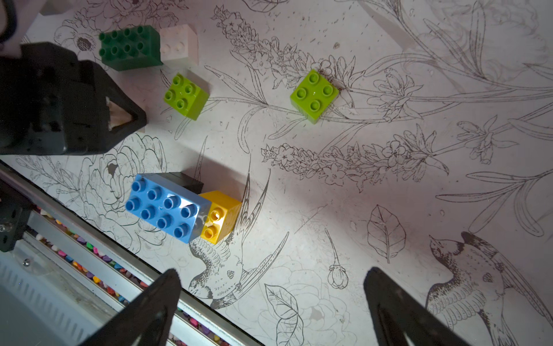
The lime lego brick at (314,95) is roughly 0.03 m across.
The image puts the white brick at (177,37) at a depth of 0.20 m.
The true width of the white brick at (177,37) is 0.04 m.
